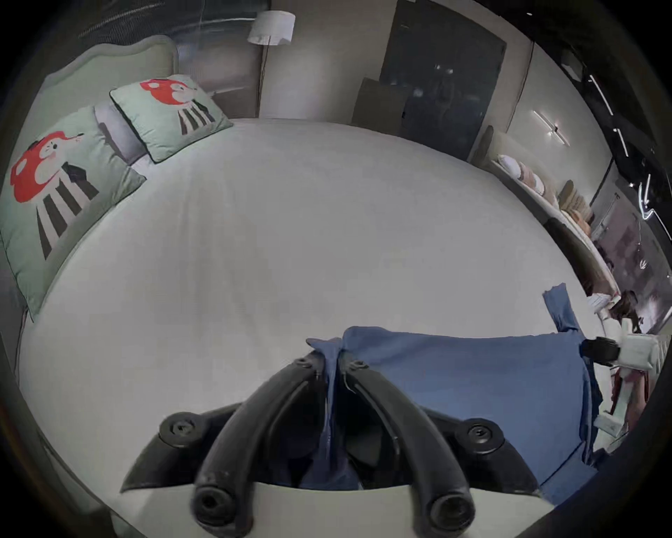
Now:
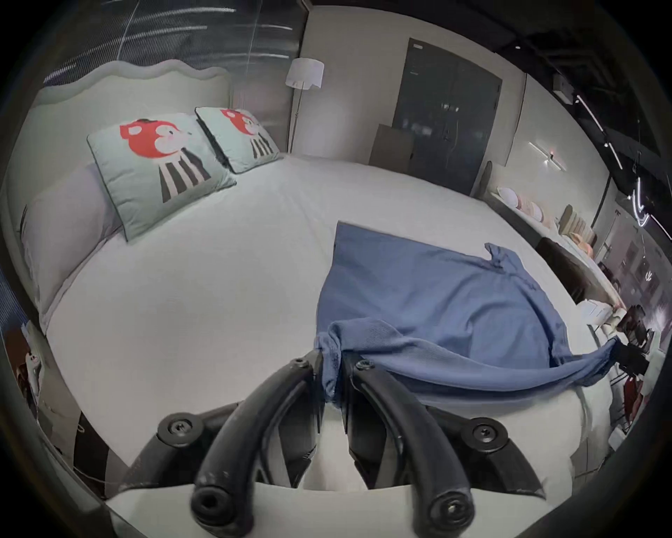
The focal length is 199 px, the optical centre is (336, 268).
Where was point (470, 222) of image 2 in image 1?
[494, 214]
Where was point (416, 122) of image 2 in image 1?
[406, 82]
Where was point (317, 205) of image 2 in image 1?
[237, 213]
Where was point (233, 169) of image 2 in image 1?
[152, 157]
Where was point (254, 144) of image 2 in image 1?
[184, 116]
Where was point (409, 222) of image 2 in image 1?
[415, 233]
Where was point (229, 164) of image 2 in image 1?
[145, 152]
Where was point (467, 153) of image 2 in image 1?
[465, 115]
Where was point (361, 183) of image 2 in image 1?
[333, 152]
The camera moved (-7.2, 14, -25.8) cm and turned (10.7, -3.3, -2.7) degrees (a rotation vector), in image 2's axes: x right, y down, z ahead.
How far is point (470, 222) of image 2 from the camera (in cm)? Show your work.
Same point in image 1: (494, 214)
Lens distortion: too large to triangulate
Depth by eye: about 69.7 cm
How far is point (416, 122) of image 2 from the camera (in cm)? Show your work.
Same point in image 1: (406, 82)
Lens distortion: too large to triangulate
Depth by eye: about 207.1 cm
